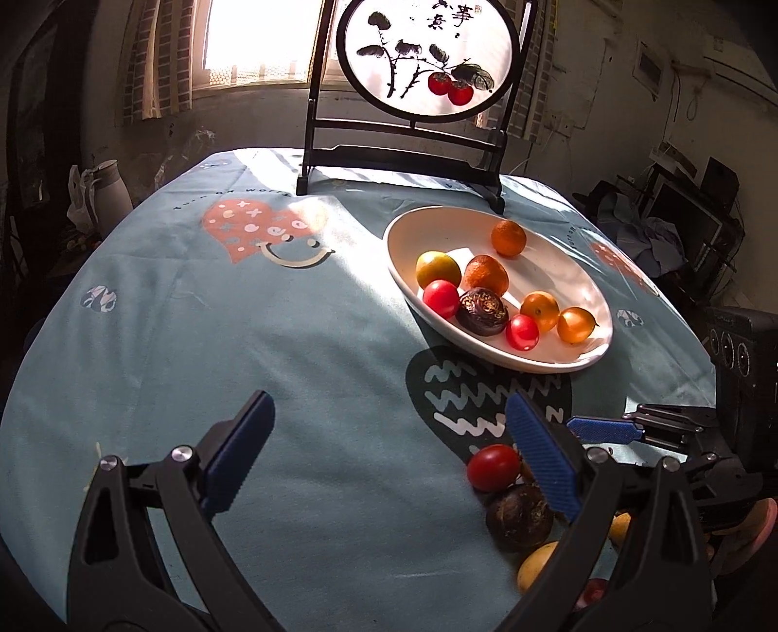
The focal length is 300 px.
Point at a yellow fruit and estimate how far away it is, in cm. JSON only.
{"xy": [433, 266], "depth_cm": 24.8}
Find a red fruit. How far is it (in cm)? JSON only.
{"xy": [495, 466], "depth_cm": 14.1}
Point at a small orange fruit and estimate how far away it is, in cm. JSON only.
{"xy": [539, 306], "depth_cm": 23.3}
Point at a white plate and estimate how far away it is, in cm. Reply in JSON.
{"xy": [460, 233], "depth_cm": 36.3}
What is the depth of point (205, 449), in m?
0.069
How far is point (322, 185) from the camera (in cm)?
44.2
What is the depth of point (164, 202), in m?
0.317
